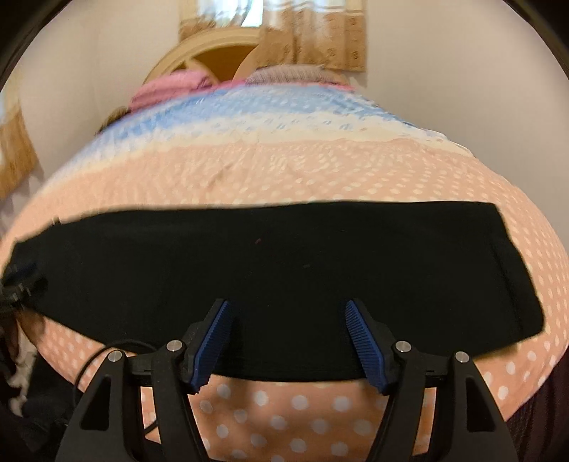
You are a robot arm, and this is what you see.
Depth-wise, which is further back, the spot at pixel <223, 414> or the spot at pixel <448, 175>?
The spot at pixel <448, 175>
What depth would a depth sensor at the camera report for the spot at pixel <352, 246>?
15.8 cm
quick check: the spot at pixel <225, 203> or the spot at pixel <395, 365> closer to cam?
The spot at pixel <395, 365>
What is the distance between the camera and the spot at pixel <125, 135>?
61.5 cm
